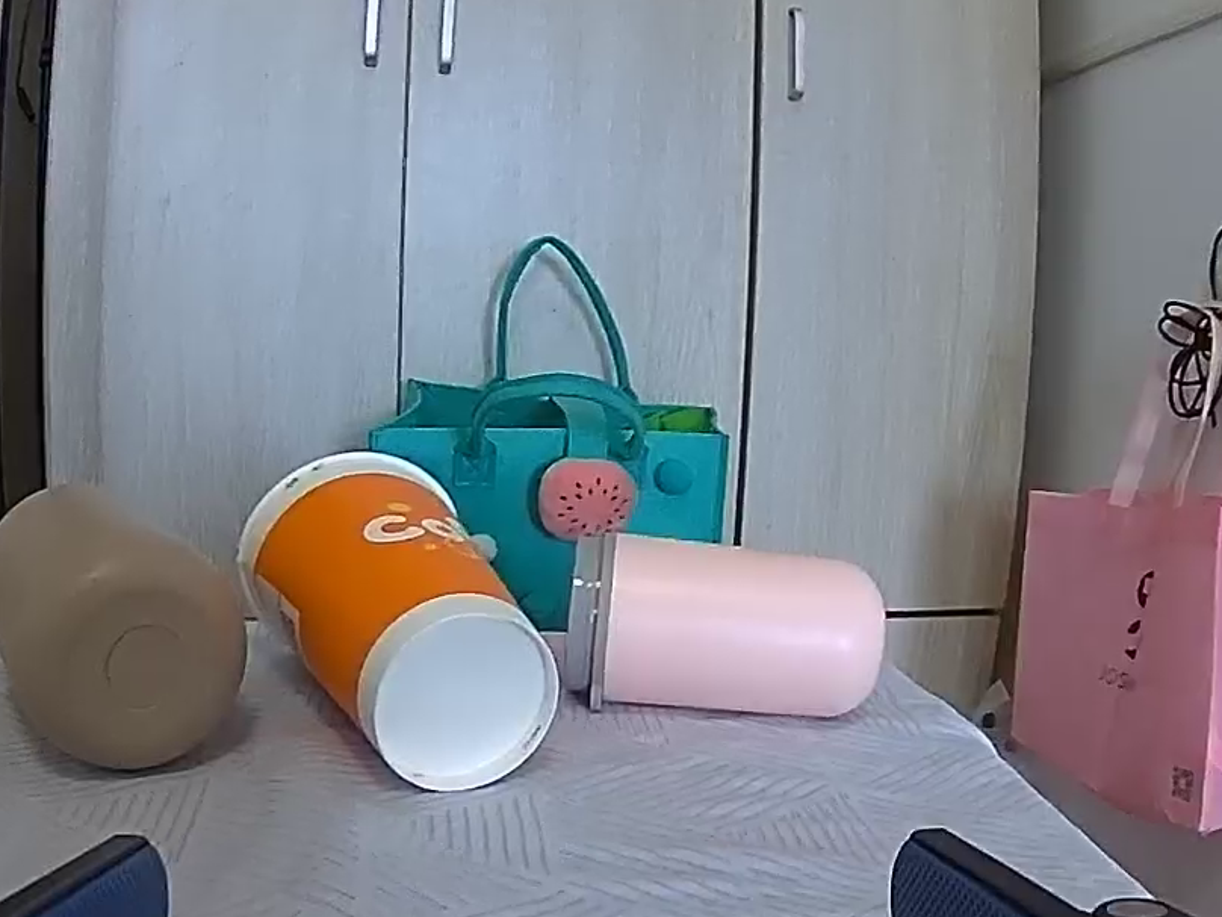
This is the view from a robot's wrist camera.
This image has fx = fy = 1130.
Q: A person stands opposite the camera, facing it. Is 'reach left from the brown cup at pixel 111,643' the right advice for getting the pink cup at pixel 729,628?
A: yes
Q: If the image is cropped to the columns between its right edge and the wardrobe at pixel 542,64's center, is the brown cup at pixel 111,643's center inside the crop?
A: no
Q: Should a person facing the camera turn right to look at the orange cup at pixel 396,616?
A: yes
